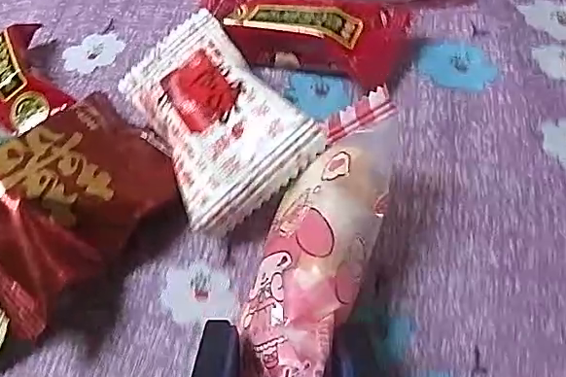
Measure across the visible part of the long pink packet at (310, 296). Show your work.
True span ≈ 2.1 cm
Endpoints: (254, 280), (351, 309)
Span in pixels = sqrt((351 - 254)^2 + (309 - 280)^2) = 101 px
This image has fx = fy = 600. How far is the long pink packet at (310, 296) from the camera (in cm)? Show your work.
Distance = focal length * true span / span in pixels = 600 * 2.1 / 101 = 12.5 cm
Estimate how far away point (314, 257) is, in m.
0.121
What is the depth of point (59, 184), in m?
0.140
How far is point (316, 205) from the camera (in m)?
0.127
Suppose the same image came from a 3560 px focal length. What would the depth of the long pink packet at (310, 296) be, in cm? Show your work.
Distance = focal length * true span / span in pixels = 3560 * 2.1 / 101 = 74.0 cm
